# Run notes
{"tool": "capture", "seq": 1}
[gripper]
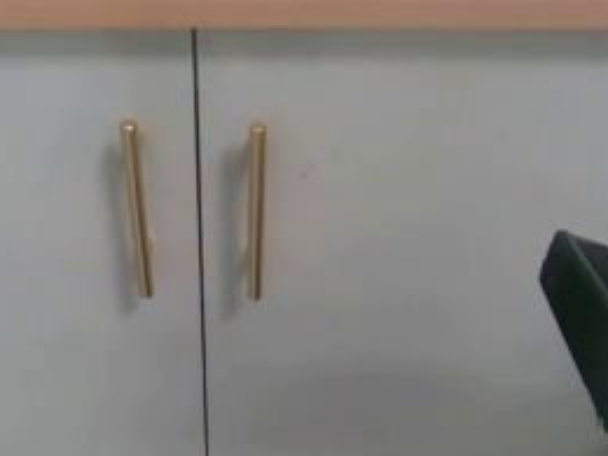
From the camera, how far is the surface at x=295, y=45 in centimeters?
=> Depth: 50.2 cm.
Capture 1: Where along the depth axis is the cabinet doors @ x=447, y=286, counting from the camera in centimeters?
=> Around 64.0 cm.
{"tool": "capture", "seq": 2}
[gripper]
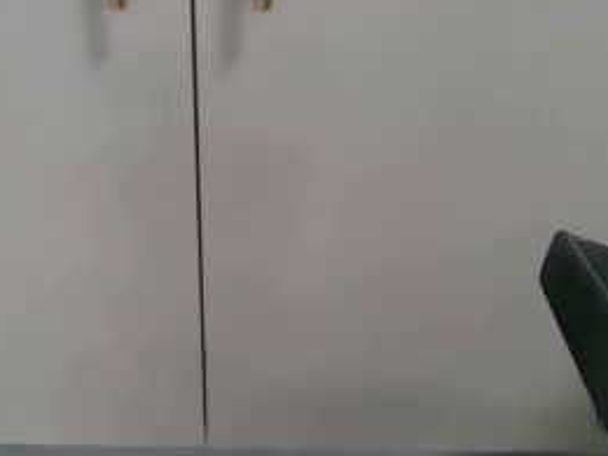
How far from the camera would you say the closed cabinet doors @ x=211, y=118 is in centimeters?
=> Roughly 53.3 cm from the viewpoint.
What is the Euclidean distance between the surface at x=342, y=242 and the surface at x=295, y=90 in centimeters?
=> Just about 13.4 cm.
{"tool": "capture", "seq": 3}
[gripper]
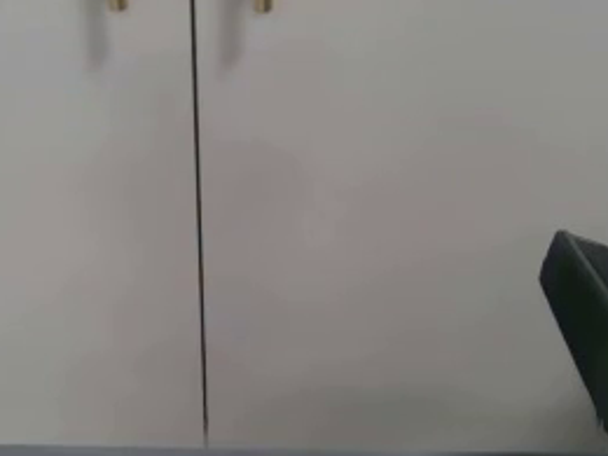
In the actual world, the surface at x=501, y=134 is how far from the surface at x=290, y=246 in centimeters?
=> Looks like 17.2 cm.
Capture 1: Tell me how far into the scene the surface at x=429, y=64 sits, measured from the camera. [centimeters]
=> It's roughly 51.7 cm from the lens.
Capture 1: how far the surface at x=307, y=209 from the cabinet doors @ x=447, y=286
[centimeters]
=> My estimate is 14.1 cm.
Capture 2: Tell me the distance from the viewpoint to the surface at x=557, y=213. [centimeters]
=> 58.8 cm, roughly.
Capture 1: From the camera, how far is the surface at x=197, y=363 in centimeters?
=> About 69.7 cm.
